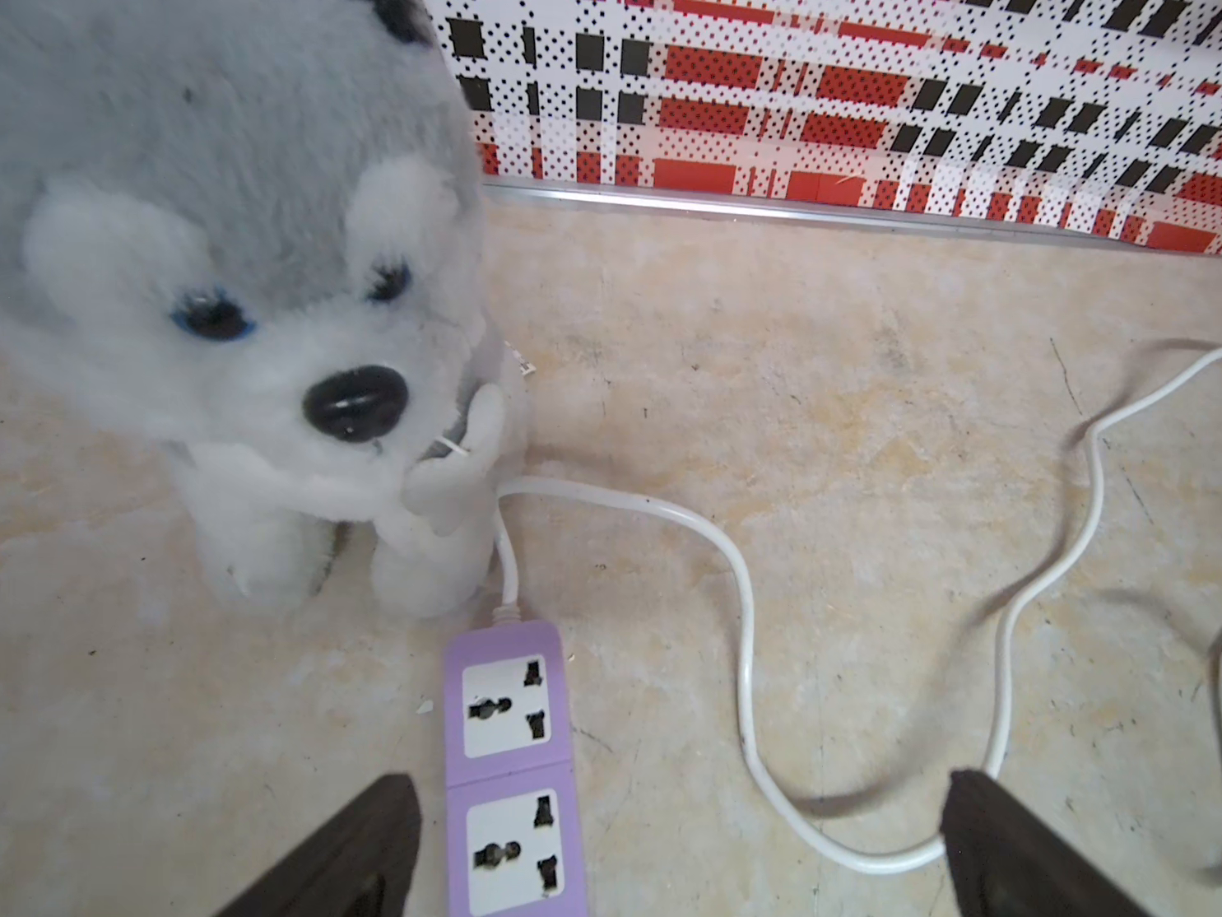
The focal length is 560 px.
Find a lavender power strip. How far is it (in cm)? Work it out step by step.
Position in the image: (513, 825)
Edge pixels: (447, 807), (576, 804)
Apparent size = sqrt((576 - 447)**2 + (807 - 804)**2) = 129 px
Actual size ~ 4.9 cm
Distance = focal length * actual size / apparent size = 560 * 4.9 / 129 = 21.3 cm
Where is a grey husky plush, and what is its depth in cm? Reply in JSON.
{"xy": [184, 179], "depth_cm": 9.8}
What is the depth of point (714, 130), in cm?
43.4
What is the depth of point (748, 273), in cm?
40.6
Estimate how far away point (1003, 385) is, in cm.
39.8
